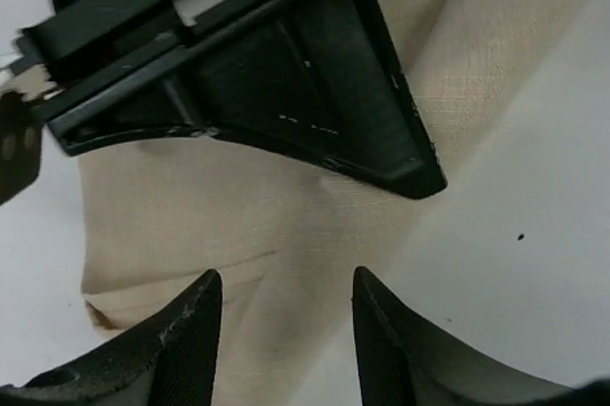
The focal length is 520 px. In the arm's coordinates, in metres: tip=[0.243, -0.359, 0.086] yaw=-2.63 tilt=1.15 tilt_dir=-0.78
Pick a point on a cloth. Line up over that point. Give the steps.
Cloth: pixel (477, 11)
Spot straight below the gripper: (379, 289)
Error right in the picture ≈ 0.048 m
Error up in the picture ≈ 0.102 m
Picture right, in the arm's axes = (cos(yaw), sin(yaw)) = (cos(-2.63), sin(-2.63)) = (-0.872, -0.490)
Picture up, in the arm's axes = (-sin(yaw), cos(yaw)) = (0.490, -0.872)
Move = error right × picture right + error up × picture up = 0.048 × (-0.872, -0.490) + 0.102 × (0.490, -0.872) = (0.008, -0.112) m
New position = tip + move = (0.243, -0.359) + (0.008, -0.112) = (0.251, -0.471) m
Distance to move = √(0.008² + (-0.112)²) = 0.112 m
Already lined up (within 0.02 m)? 0.112 ≥ 0.02, so no
